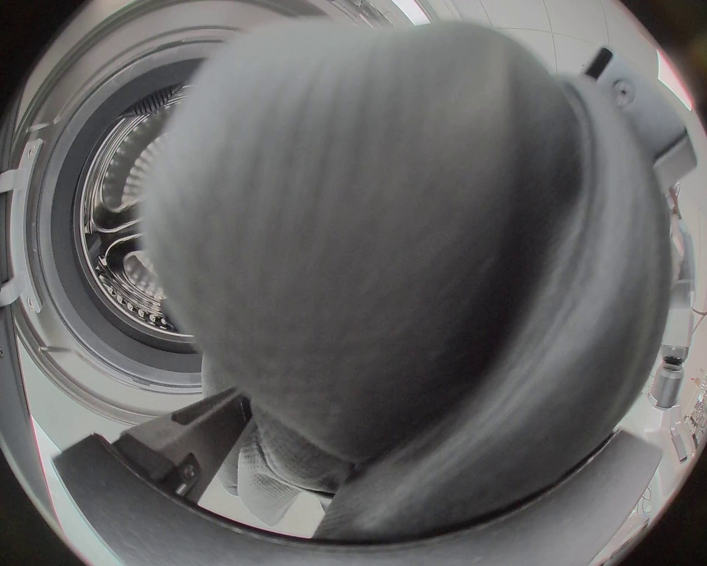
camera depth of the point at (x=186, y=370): 14.9 cm
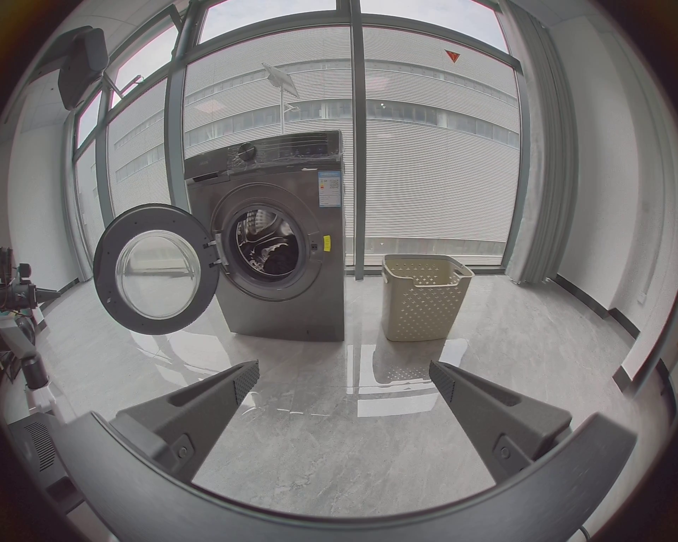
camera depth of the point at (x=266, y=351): 75.7 cm
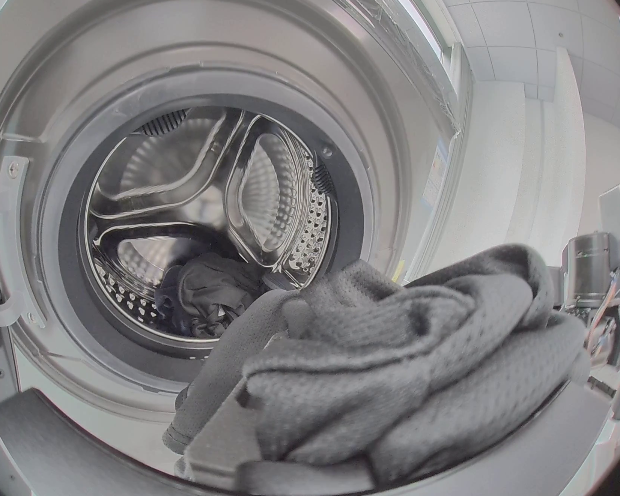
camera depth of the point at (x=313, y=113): 12.5 cm
